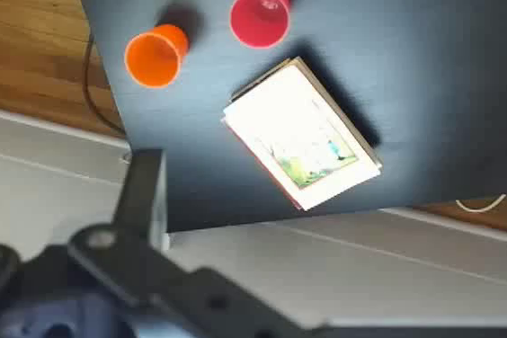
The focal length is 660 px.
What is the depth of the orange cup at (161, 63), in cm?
94.9
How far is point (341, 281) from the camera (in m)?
1.221
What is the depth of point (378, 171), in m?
0.883
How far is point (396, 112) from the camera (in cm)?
92.1
